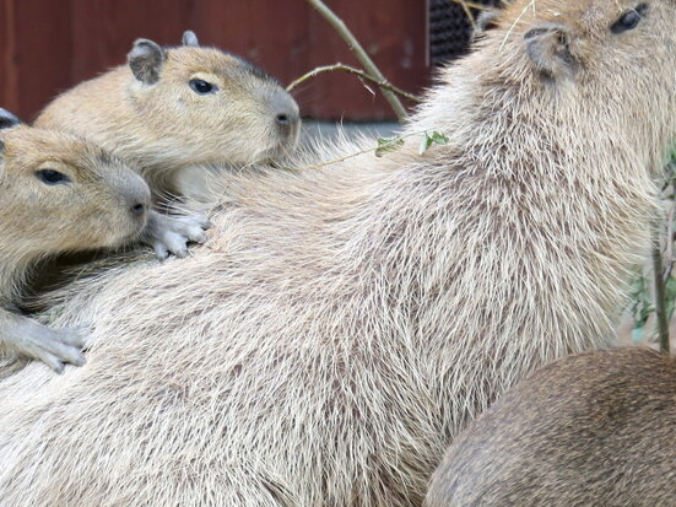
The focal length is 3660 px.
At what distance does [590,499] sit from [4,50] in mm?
8739

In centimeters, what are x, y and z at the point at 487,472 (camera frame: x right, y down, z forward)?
(36, 52, 872)

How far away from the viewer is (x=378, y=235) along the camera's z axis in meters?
9.64

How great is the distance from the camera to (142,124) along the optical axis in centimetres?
1110

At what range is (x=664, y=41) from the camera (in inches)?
384

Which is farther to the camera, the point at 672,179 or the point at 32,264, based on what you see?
the point at 672,179

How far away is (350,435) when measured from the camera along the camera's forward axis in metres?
9.34

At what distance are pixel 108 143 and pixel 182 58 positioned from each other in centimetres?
41

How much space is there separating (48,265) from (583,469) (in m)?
2.14

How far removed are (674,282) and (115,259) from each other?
13.4 feet

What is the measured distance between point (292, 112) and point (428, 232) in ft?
5.33

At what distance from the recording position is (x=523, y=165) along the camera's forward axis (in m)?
9.73

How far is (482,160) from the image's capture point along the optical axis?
9.79m

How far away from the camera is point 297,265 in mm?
9680

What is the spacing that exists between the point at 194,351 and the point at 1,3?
768 cm

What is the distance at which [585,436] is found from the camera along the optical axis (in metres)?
8.70

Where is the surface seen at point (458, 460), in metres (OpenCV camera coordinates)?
(0.29, 0.50, 8.90)

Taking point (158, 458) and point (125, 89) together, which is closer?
point (158, 458)

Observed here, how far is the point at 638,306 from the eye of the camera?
42.3ft

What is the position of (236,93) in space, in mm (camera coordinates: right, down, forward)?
(-309, -483, 11111)
